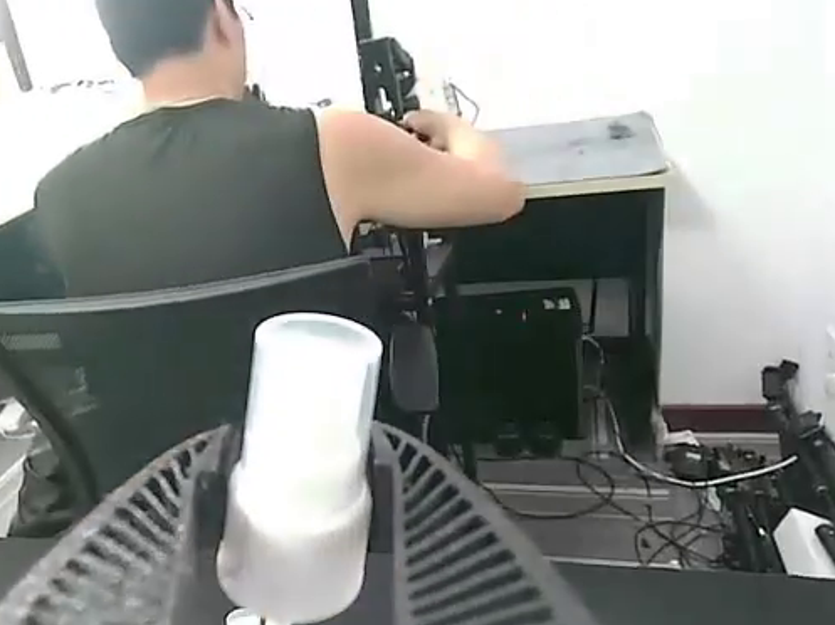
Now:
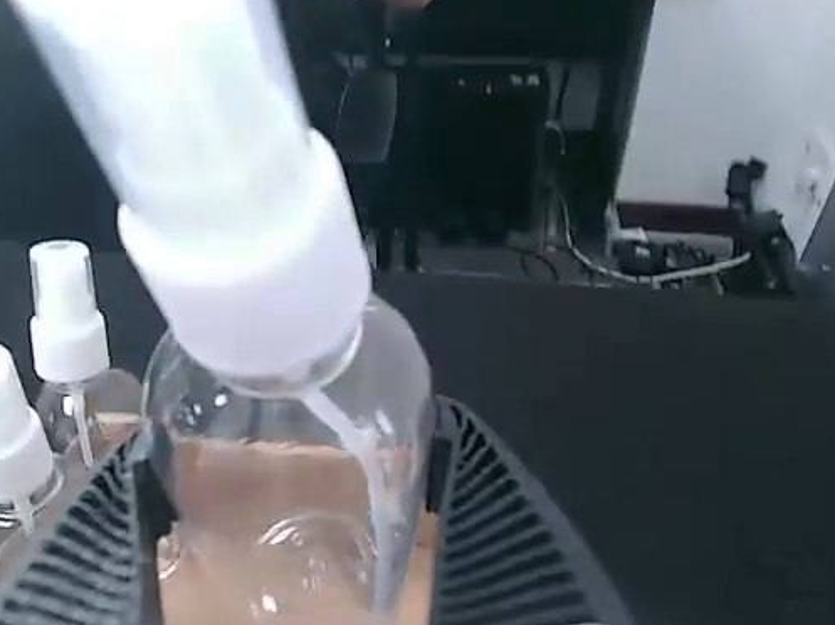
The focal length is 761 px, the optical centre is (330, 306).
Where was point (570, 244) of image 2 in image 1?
[622, 450]
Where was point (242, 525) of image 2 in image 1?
out of view
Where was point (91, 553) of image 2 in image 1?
on the gripper
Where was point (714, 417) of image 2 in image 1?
out of view
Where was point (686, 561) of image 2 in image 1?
out of view
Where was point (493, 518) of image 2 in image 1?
on the gripper
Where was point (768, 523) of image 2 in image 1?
out of view
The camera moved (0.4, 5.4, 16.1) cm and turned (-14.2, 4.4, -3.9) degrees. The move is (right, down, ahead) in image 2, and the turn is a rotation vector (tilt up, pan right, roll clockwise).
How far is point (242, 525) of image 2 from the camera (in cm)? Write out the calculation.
Match in image 1: out of view, so can't triangulate
Estimated depth: about 11.7 cm
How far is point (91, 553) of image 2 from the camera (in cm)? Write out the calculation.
Match in image 1: it moves with the camera, so can't triangulate
Estimated depth: about 9.2 cm
